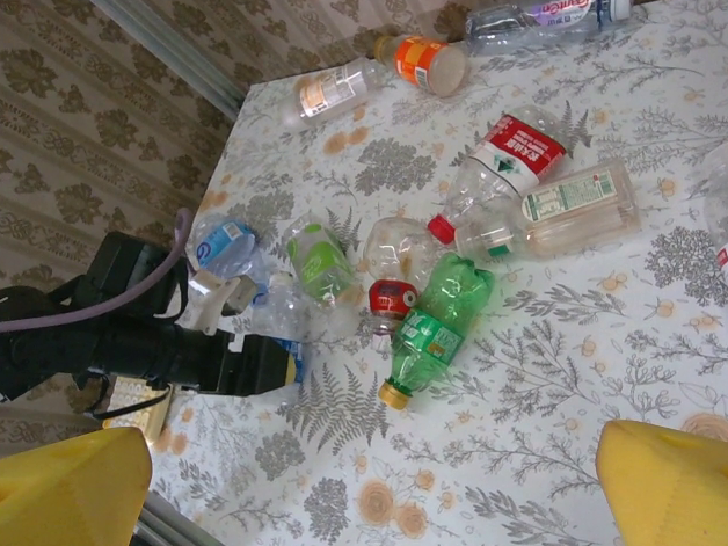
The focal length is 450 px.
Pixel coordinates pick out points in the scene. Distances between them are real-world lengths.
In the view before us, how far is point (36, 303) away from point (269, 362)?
209 mm

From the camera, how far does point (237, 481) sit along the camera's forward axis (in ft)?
1.79

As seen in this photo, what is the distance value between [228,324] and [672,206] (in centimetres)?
55.7

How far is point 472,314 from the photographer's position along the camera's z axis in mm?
437

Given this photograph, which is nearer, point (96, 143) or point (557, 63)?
point (557, 63)

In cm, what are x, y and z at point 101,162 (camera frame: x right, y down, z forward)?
(-43.2, -18.1, 74.3)

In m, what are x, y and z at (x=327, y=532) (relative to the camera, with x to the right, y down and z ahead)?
(-0.038, 0.268, 0.462)

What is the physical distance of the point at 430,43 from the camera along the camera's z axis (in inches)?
22.05

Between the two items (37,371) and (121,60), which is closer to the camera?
(37,371)

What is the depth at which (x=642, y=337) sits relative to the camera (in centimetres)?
37.8

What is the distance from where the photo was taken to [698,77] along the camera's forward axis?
43.3 centimetres

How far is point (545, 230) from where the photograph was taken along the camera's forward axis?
41.3cm

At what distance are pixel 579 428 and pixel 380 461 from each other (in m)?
0.19

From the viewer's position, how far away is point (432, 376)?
0.44 meters

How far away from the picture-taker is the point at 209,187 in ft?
2.70

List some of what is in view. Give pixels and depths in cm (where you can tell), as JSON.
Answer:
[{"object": "green bottle", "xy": [439, 321], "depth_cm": 42.2}, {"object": "yellow calculator", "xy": [131, 401]}, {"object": "clear bottle", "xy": [569, 211]}, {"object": "red-and-white-labelled bottle", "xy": [517, 154], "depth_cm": 46.8}, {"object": "small red-labelled bottle", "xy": [394, 299], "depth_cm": 46.6}]

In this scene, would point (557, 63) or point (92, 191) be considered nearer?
point (557, 63)

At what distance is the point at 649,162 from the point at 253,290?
42.5cm
